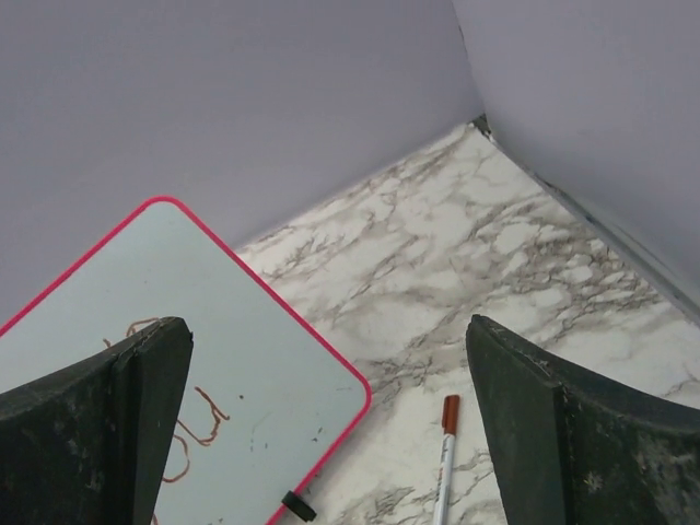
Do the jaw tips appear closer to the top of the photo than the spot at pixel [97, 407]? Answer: Yes.
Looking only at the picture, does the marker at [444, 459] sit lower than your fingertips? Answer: Yes.
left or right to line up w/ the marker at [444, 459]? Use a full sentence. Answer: In this image, the marker at [444, 459] sits on the gripper's right.
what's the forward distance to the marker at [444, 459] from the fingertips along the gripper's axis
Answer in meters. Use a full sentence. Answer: The remaining forward travel before the fingers are even with the marker at [444, 459] is 0.060 meters.
